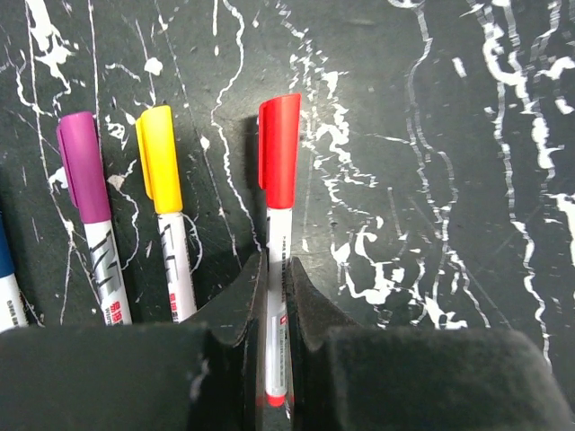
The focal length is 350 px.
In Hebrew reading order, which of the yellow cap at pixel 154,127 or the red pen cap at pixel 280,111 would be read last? the yellow cap
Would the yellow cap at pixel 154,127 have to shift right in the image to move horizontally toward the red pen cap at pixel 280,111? yes
